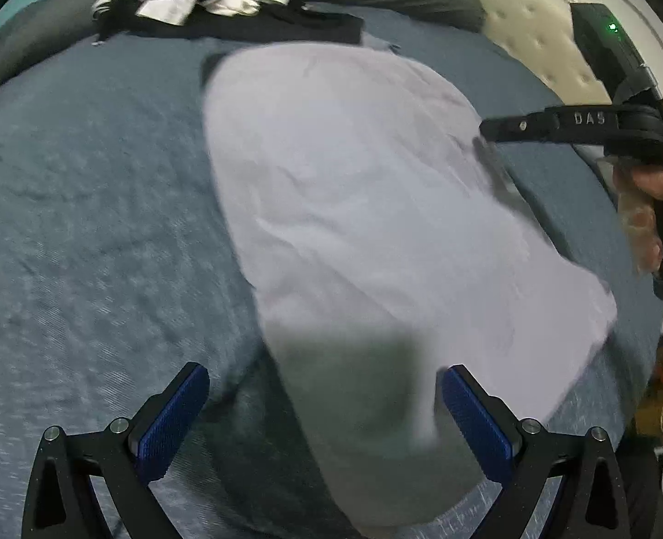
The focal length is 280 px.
If I'm looking through this camera, how far away is the spot at pixel (468,81) (metres)? Number only. Answer: 0.431
Which is closer: the spot at pixel (487,75), the spot at pixel (355,190)? Answer: spot at pixel (355,190)
Which is closest to the camera between the spot at pixel (528,104) and the spot at pixel (555,157)? Answer: spot at pixel (555,157)
Distance from camera to the spot at pixel (365,224): does it exceed 0.08 m? Reply YES or NO. Answer: YES.
Camera distance of the spot at pixel (353,314) (metres)? Number only. Answer: 0.125
